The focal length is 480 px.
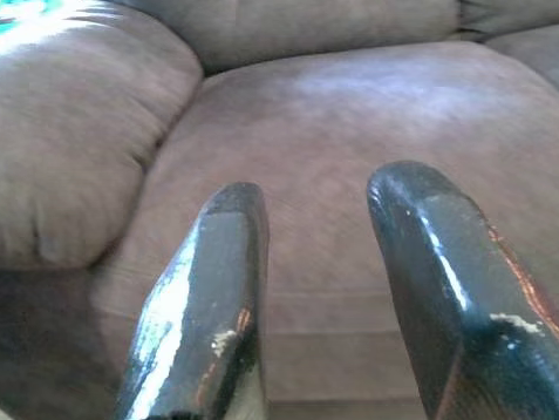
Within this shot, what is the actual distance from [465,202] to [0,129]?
38.7cm

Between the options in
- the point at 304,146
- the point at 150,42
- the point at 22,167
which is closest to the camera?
the point at 22,167

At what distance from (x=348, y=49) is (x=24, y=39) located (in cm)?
47.3

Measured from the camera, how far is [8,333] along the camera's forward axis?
0.452 m

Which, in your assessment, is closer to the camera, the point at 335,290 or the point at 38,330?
the point at 335,290

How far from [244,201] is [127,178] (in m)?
0.380

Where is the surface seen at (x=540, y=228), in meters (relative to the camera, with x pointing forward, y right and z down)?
(0.388, 0.216, 0.015)

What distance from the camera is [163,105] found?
569 millimetres

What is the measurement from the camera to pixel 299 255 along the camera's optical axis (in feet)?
1.294

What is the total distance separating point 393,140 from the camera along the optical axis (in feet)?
1.472

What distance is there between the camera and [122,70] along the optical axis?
1.758 feet

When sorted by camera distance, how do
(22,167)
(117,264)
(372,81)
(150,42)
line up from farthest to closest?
1. (150,42)
2. (372,81)
3. (117,264)
4. (22,167)

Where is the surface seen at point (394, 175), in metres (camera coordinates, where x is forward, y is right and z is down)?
(0.089, 0.022, -0.007)

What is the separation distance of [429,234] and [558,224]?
383 mm

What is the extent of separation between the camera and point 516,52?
67.2 cm

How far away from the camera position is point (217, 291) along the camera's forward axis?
0.061 meters

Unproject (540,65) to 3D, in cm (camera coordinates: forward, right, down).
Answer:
(59.0, 33.0, -18.3)

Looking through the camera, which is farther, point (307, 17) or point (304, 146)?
point (307, 17)

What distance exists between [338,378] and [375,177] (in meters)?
0.377

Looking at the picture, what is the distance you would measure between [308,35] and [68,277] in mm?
530

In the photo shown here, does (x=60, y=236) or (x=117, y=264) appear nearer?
(x=60, y=236)

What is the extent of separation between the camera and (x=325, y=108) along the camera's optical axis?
1.682 feet

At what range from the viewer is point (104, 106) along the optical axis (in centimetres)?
46.1
